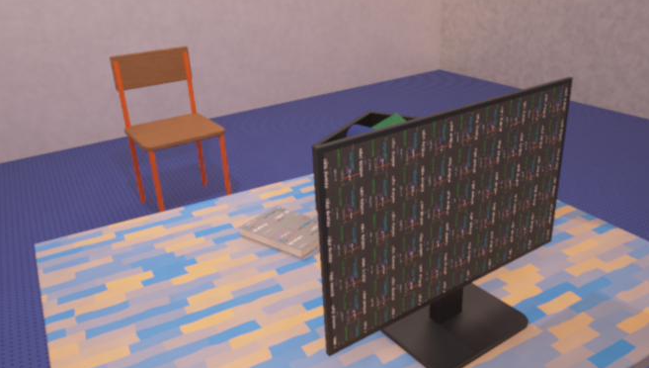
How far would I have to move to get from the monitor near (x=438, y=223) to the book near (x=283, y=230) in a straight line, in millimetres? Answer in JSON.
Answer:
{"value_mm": 491}
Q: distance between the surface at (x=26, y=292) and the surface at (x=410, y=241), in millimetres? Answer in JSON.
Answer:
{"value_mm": 2287}
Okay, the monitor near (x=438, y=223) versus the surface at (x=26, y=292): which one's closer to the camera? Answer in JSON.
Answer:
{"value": "monitor near (x=438, y=223)"}
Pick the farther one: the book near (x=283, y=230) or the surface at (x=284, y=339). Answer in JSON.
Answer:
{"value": "book near (x=283, y=230)"}
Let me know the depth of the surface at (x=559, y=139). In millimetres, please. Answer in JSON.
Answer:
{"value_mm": 958}
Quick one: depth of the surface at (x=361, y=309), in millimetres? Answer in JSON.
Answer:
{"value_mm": 807}
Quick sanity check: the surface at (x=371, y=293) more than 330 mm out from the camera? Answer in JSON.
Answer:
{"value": true}
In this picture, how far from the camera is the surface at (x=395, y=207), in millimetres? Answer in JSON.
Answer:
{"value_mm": 780}
